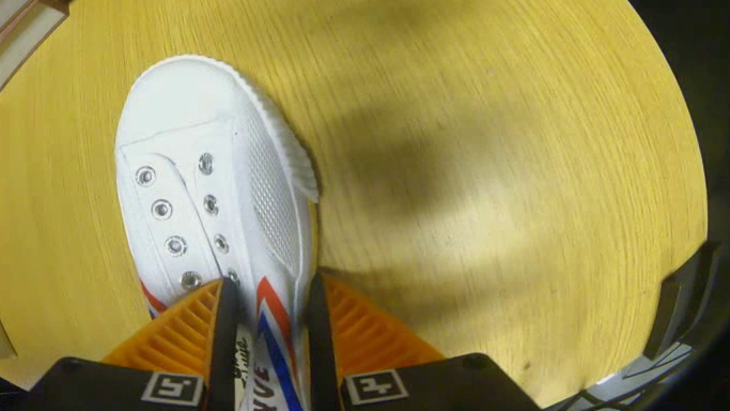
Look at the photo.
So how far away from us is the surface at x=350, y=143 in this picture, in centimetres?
16.2
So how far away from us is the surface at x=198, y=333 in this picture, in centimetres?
9.8
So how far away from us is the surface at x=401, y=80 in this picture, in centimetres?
15.6
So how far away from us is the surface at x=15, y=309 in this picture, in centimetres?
21.4
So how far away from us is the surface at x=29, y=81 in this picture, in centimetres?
19.5
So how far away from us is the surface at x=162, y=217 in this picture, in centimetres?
13.8
